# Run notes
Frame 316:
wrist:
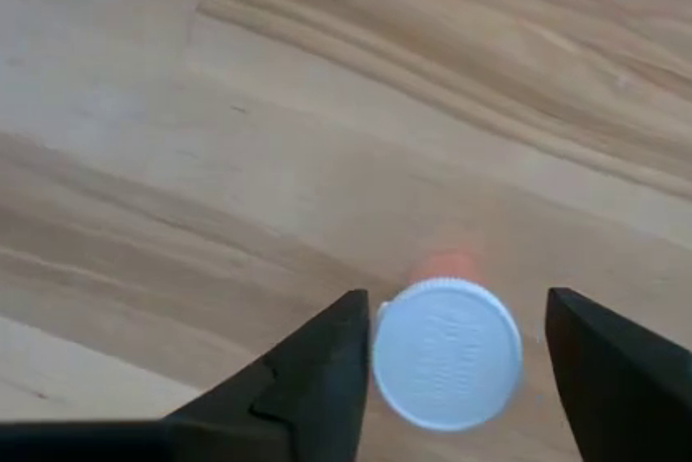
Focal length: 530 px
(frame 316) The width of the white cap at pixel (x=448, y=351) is 1.0in.
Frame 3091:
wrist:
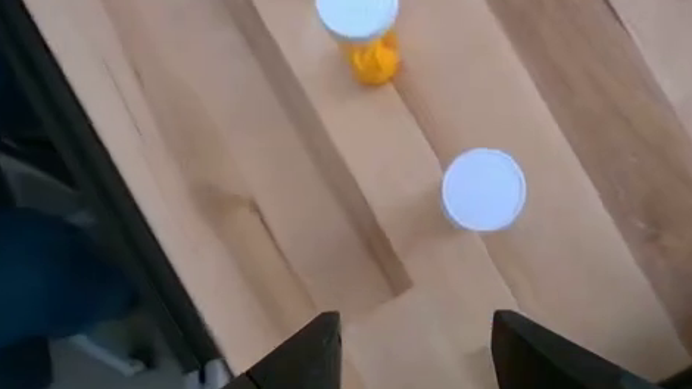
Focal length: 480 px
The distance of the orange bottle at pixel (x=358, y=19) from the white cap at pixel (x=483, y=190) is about 2.6in.
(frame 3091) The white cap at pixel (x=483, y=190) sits 5.8in from the camera.
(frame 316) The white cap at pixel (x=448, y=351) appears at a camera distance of 3.5in.
